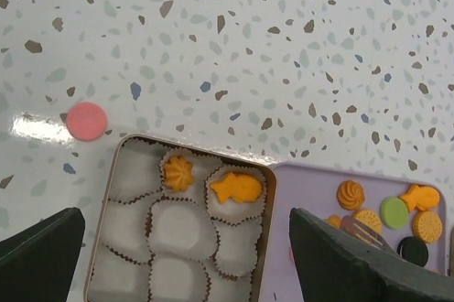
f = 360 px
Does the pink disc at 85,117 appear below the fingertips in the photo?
No.
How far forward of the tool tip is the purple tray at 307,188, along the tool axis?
8.0 inches.
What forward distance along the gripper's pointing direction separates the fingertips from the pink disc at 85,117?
8.8 inches.
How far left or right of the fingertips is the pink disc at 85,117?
5.0 inches to the left.
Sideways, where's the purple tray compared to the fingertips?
5.8 inches to the right.
